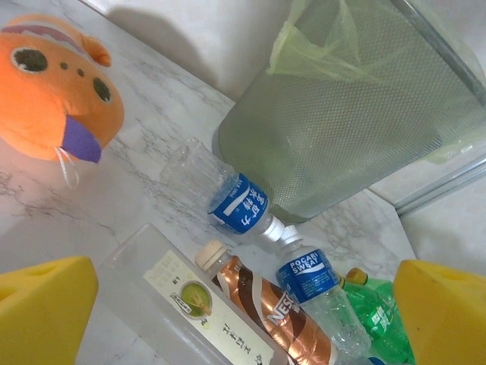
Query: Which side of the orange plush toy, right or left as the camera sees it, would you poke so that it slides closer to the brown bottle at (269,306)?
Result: Left
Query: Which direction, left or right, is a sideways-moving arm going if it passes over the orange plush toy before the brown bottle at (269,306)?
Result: Right
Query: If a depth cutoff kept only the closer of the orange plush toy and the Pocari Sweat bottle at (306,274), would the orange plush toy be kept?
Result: Yes
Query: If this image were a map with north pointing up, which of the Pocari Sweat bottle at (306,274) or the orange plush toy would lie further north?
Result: The orange plush toy
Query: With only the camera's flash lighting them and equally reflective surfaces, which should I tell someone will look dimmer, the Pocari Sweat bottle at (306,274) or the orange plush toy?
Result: The Pocari Sweat bottle
